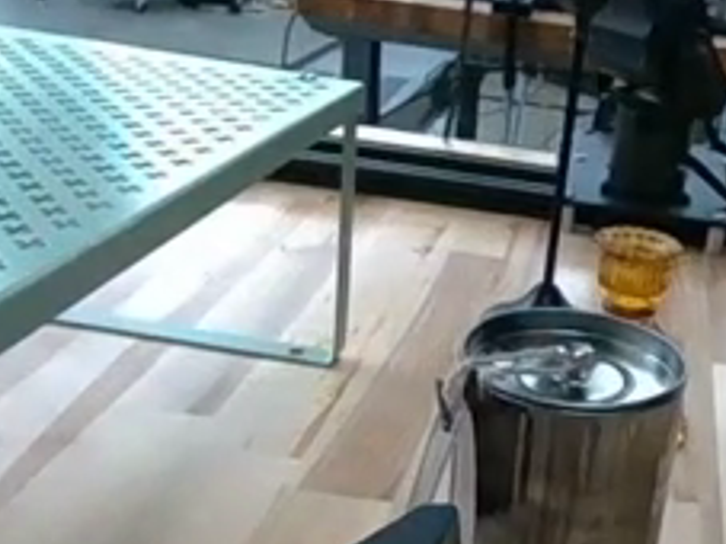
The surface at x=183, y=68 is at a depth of 50.1 cm.
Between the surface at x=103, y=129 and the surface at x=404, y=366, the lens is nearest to the surface at x=103, y=129.
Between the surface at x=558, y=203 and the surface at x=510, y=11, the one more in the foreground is the surface at x=558, y=203.
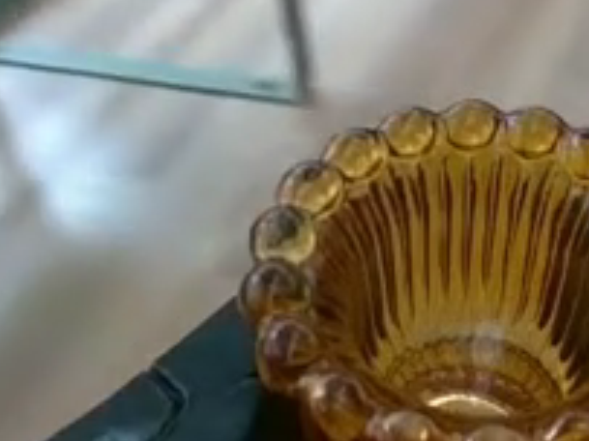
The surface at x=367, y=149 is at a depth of 9.3 cm.
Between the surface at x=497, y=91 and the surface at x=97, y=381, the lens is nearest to the surface at x=97, y=381.
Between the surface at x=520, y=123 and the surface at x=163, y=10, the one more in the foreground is the surface at x=520, y=123.
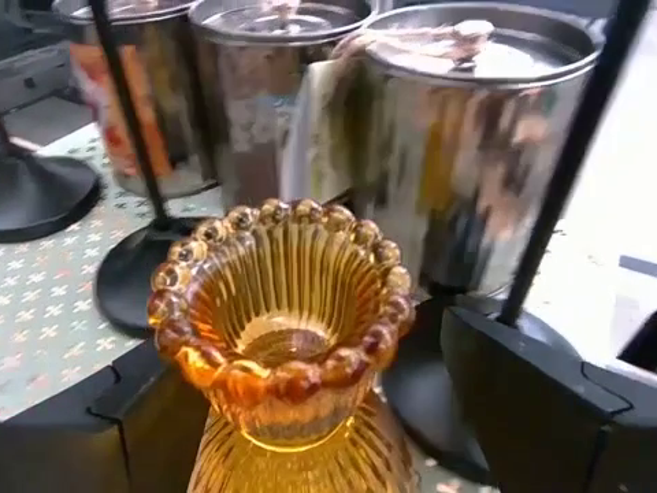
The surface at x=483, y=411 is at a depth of 8.9 cm.
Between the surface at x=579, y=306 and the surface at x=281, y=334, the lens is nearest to the surface at x=281, y=334.
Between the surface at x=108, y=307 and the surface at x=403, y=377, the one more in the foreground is the surface at x=403, y=377.
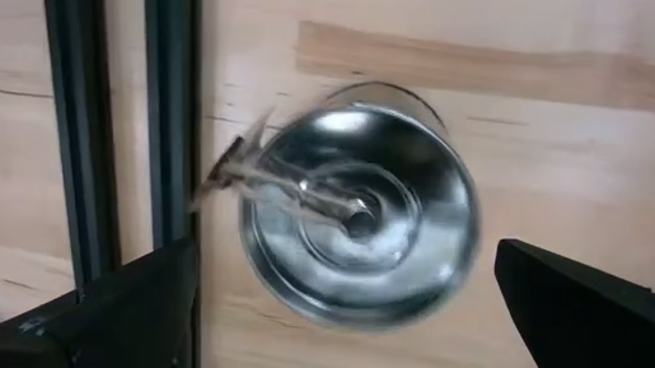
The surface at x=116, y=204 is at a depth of 26.4 cm.
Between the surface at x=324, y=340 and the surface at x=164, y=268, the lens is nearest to the surface at x=164, y=268.
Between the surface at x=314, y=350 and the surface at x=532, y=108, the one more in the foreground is the surface at x=532, y=108.
